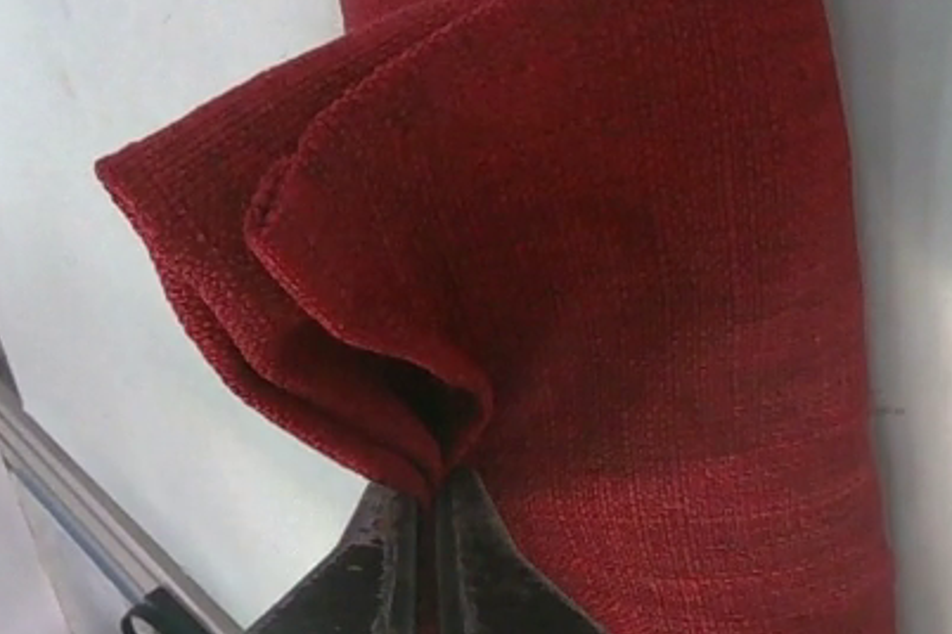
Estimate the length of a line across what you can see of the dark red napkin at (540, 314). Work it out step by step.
Real size ≈ 8.6 cm
Opposite edges: (214, 365), (858, 265)
Size in the image = √((858 − 214)² + (365 − 265)²) = 652 px
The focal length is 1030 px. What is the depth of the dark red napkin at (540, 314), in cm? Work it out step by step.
Distance from the camera = focal length × real size / size in the image = 1030 × 8.6 / 652 = 13.6 cm
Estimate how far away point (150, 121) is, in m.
0.285
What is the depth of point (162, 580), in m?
0.484
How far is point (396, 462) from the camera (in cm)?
12.9
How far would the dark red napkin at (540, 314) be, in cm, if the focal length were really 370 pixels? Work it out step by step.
Distance from the camera = focal length × real size / size in the image = 370 × 8.6 / 652 = 4.9 cm
